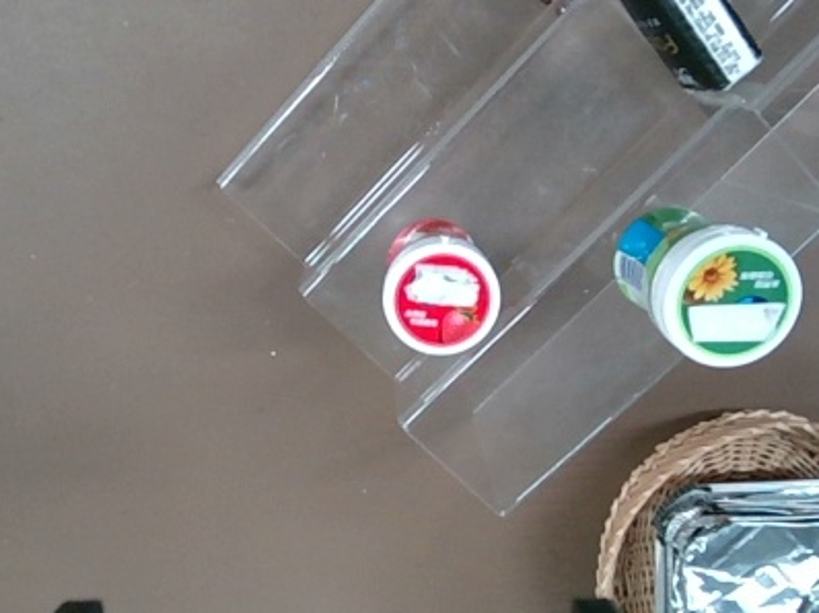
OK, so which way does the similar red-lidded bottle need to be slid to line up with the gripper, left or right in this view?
Left
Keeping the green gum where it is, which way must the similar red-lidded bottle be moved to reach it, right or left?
Right
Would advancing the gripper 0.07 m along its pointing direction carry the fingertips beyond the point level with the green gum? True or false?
False
